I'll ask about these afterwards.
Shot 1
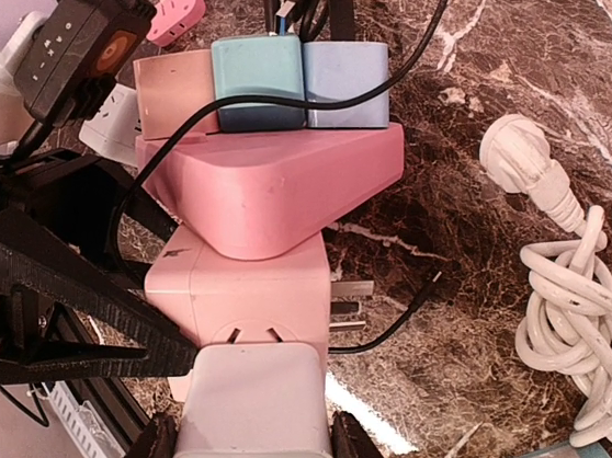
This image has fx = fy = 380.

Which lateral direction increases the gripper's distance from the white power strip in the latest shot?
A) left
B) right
B)
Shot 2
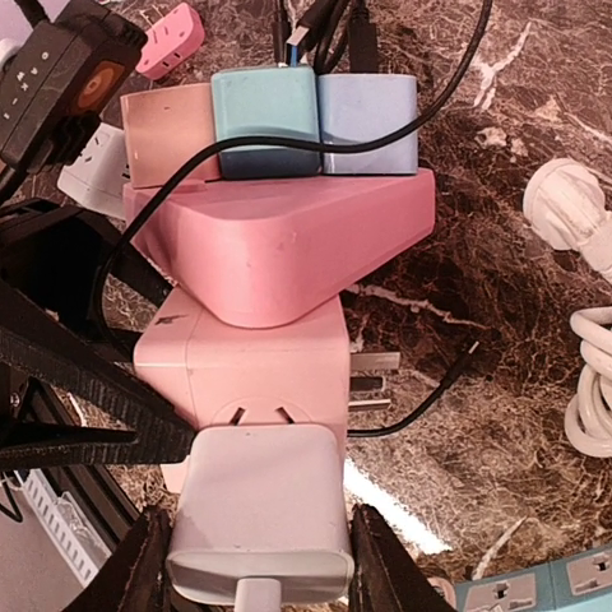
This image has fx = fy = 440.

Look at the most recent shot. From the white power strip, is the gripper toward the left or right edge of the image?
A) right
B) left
A)
